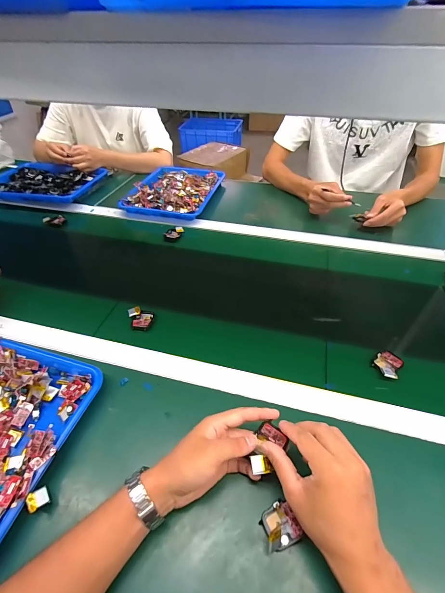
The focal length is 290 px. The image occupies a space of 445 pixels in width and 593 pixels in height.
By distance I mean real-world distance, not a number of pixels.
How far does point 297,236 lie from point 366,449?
0.52 m

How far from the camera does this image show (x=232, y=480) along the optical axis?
0.36 m

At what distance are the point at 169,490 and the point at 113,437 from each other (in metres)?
0.14

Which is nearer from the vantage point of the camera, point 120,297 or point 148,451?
point 148,451

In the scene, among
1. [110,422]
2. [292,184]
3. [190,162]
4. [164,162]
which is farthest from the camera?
[190,162]

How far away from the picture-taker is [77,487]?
35.5cm

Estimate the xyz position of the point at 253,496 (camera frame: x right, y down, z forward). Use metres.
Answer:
(0.037, 0.241, 0.348)

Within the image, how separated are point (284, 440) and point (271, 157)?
0.87m

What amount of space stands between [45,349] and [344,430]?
0.48 metres

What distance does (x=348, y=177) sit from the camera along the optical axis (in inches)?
36.56

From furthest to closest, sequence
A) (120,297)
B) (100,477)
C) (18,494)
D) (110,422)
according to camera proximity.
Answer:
(120,297) > (110,422) > (100,477) > (18,494)

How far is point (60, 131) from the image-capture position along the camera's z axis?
106.9 cm

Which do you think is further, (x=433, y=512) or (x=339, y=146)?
(x=339, y=146)

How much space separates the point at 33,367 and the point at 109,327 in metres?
0.13

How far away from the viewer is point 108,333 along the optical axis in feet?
1.72

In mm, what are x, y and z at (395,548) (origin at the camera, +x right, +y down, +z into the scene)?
(189, 276, 316)

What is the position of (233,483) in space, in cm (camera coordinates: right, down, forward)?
(1.3, 23.2, 36.0)

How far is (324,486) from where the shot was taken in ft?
0.87

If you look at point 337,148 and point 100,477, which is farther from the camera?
point 337,148

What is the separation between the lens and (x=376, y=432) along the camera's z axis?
0.40 m

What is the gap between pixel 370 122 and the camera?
0.82m

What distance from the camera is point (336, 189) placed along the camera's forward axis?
74.5cm

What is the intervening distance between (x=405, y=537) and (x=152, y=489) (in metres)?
0.28
